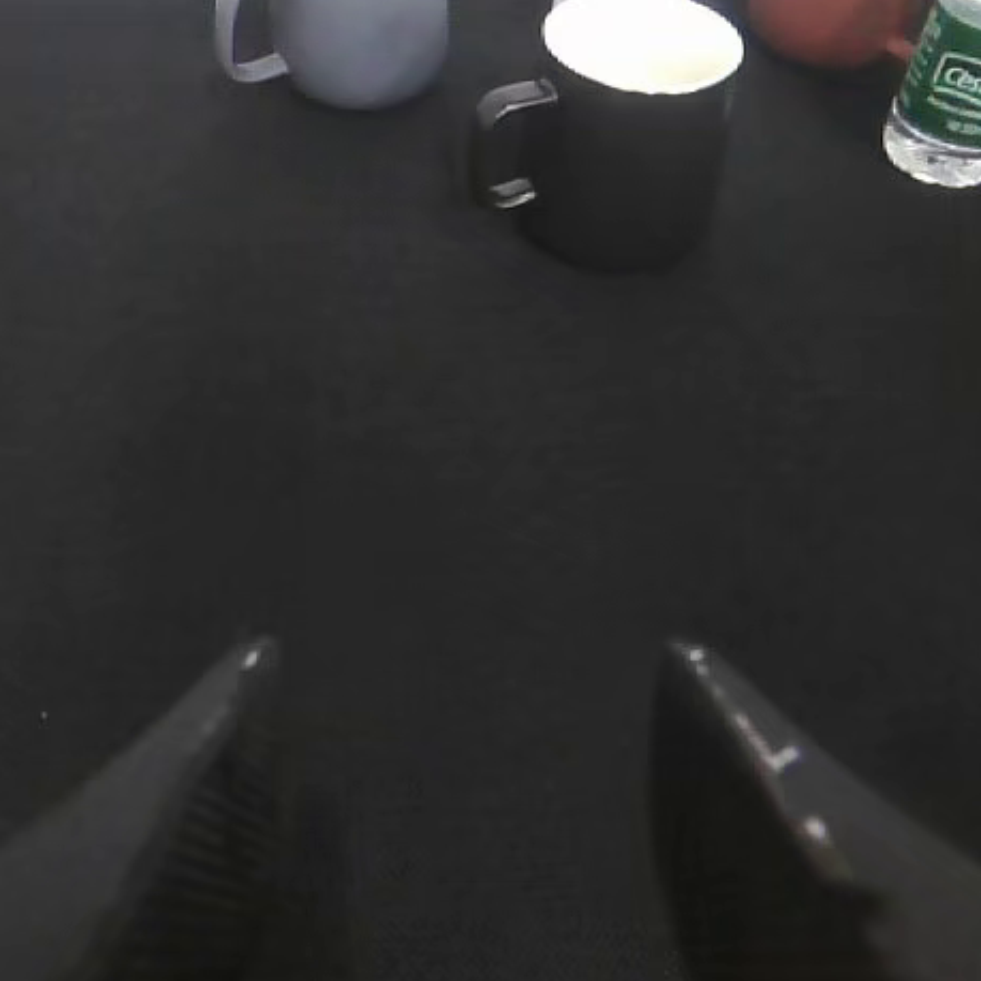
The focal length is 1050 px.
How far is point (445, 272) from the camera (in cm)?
44.7
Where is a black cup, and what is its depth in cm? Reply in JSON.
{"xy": [610, 189], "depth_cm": 44.3}
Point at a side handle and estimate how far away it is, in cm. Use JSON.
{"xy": [520, 97], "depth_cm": 43.9}
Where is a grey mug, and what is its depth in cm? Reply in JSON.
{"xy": [360, 24], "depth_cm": 50.0}
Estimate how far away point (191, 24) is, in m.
0.585
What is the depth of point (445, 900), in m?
0.271
